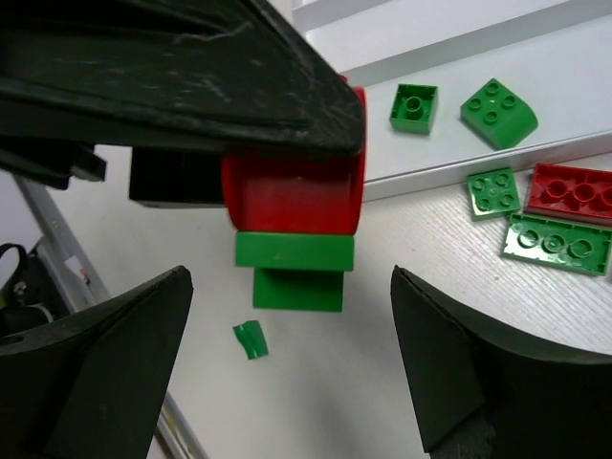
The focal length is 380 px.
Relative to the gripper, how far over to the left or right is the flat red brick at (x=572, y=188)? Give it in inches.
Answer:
right by 7.5 inches
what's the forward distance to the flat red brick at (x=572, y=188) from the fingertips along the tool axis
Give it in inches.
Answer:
4.2 inches
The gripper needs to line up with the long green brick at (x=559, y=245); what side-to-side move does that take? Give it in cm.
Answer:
right by 18.6 centimeters
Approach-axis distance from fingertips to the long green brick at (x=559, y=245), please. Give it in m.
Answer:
0.080 meters
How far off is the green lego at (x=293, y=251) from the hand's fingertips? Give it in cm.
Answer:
5.8 centimeters
